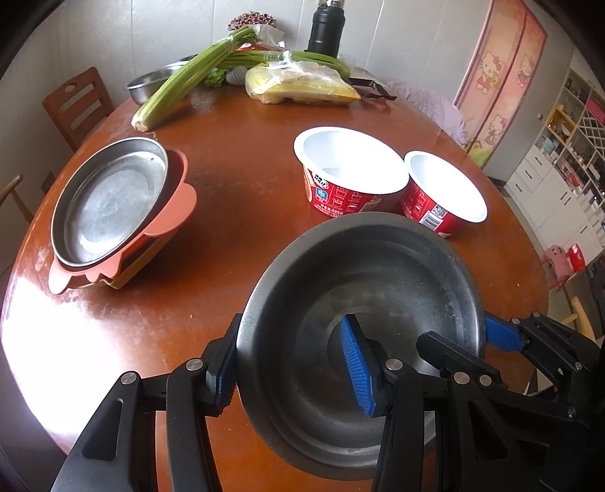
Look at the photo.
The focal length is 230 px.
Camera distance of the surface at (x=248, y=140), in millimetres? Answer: about 279 mm
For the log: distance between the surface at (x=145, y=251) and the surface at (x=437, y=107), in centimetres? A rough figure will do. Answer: about 149 cm
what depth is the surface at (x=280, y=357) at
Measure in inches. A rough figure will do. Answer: about 4 in
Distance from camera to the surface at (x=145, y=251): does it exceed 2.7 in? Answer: yep
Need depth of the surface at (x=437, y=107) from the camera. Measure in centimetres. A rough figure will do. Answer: about 95 cm
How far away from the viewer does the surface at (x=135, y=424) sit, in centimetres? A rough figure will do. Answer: about 4 cm
